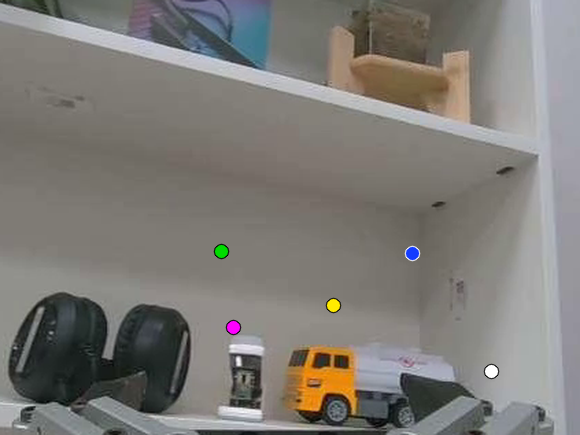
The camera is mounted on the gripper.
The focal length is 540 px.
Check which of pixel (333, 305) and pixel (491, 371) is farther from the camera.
Pixel (333, 305)
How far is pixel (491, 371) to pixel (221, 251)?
0.368m
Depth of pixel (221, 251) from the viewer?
0.725m
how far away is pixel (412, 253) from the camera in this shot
0.833m
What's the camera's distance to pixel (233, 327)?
0.703m
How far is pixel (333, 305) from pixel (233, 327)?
0.150m
